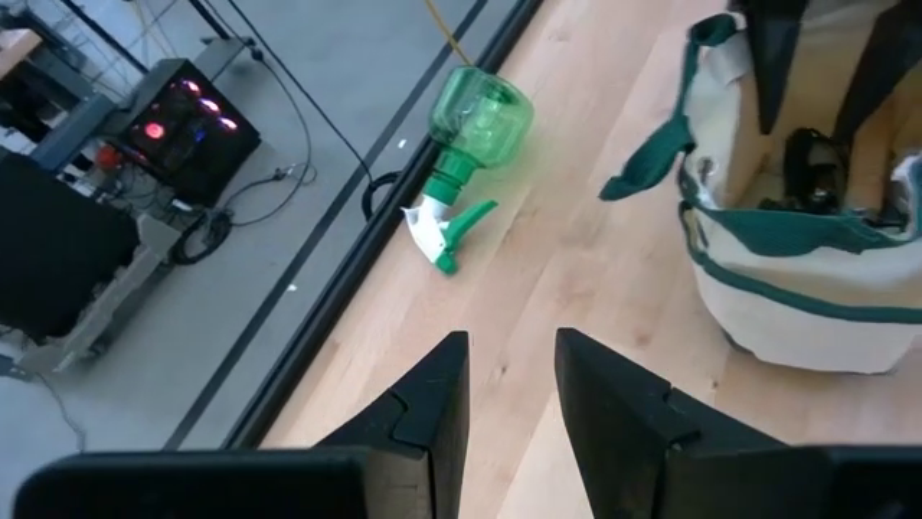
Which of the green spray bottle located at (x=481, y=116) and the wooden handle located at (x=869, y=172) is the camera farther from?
The green spray bottle.

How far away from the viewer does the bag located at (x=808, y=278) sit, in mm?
Roughly 205 mm.

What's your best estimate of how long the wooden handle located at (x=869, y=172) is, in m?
Roughly 0.052 m.

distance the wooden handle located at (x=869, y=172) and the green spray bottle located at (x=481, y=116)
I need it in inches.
Roughly 10.6 in.

